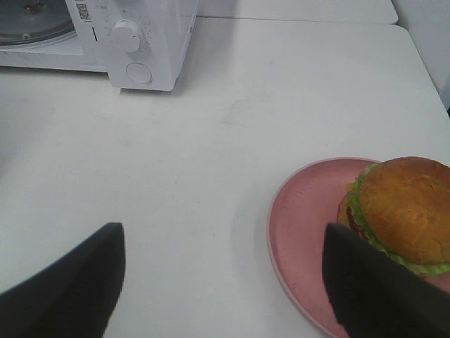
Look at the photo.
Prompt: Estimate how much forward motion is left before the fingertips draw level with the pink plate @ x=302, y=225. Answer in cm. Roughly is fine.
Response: 23 centimeters ahead.

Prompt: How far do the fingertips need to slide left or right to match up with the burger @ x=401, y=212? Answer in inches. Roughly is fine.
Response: 7 inches right, more or less.

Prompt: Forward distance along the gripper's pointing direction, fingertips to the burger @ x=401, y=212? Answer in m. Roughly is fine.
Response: It's 0.19 meters.

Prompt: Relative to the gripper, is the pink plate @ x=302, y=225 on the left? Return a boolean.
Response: False

